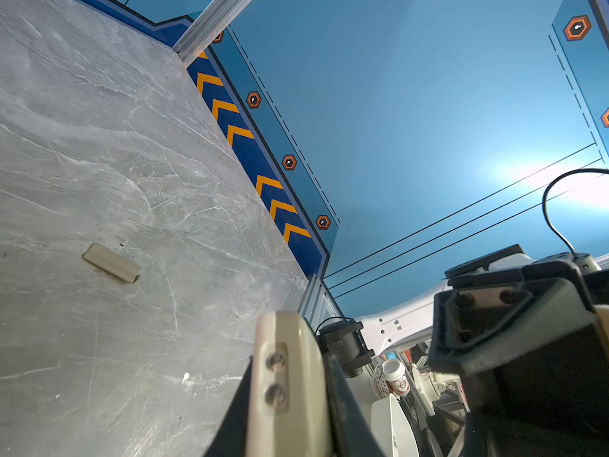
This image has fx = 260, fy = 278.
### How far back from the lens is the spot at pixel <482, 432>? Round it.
About 14 centimeters.

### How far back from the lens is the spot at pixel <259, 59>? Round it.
About 70 centimeters.

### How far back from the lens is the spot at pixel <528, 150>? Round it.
About 63 centimeters.

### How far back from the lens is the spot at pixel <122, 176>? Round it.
About 36 centimeters.

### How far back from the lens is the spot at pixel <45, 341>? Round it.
About 21 centimeters.

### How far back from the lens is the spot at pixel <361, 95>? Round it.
About 67 centimeters.

